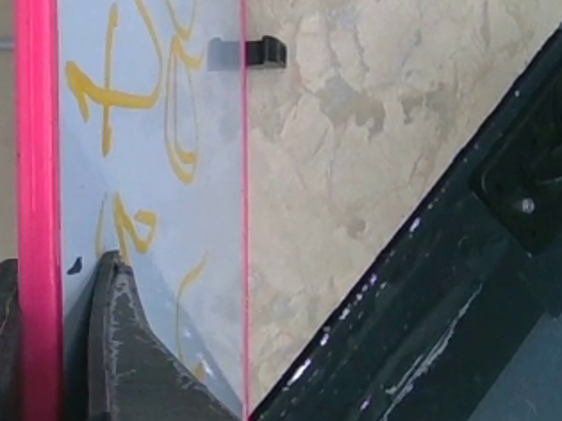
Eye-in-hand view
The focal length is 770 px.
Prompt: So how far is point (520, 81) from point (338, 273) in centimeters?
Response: 18.1

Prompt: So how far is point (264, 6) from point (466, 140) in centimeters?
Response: 16.2

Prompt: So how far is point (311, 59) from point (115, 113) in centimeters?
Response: 31.2

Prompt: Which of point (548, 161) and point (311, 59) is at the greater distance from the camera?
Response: point (548, 161)

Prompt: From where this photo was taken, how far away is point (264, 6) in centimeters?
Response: 42.6

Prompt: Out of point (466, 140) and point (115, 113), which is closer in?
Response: point (115, 113)

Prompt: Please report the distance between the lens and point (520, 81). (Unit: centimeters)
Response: 53.0

